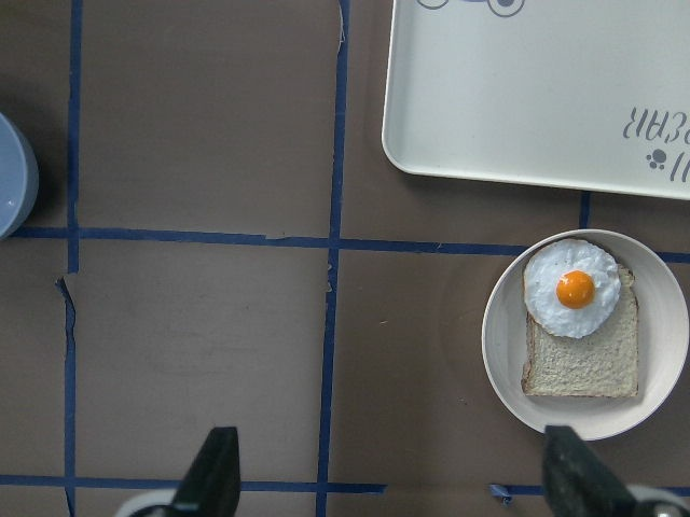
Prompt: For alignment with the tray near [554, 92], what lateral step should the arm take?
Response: 7.1 in right

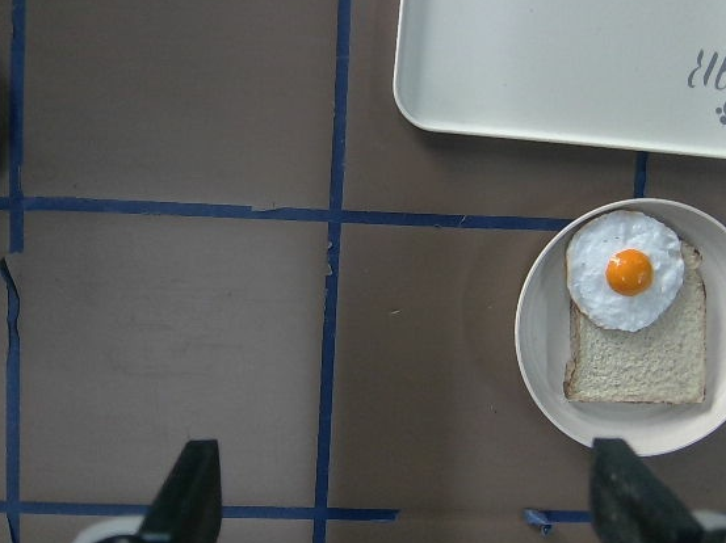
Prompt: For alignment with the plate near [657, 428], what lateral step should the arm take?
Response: 8.9 in right

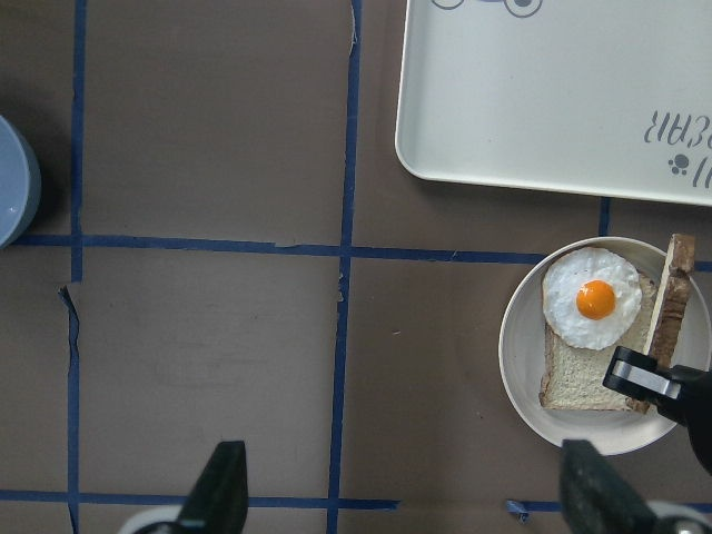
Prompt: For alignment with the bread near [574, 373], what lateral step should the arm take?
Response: 7.1 in right

